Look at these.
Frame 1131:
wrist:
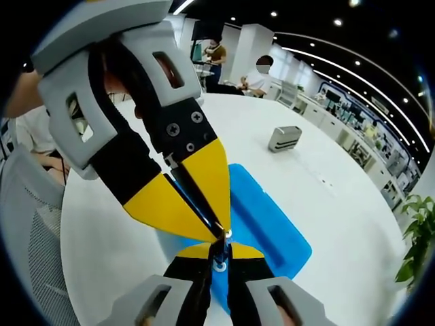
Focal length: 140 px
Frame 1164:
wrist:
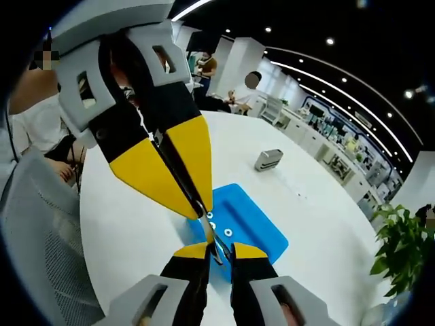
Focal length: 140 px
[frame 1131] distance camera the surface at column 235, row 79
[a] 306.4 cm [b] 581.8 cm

a

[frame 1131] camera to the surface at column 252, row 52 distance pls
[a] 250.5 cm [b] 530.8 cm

a

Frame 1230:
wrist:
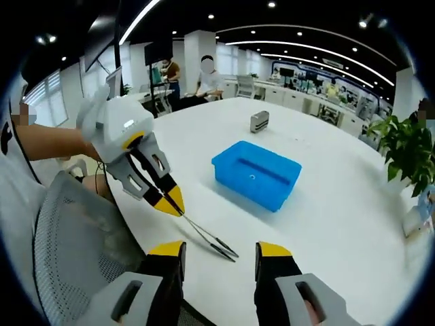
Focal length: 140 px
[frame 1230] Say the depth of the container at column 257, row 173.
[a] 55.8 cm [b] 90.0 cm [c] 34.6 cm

c

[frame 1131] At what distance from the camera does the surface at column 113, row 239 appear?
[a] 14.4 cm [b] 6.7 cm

a

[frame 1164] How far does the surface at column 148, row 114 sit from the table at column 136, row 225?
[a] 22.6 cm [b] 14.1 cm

a

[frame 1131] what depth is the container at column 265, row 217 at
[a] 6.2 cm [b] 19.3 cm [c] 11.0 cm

b

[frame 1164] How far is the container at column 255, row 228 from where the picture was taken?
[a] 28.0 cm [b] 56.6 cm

a

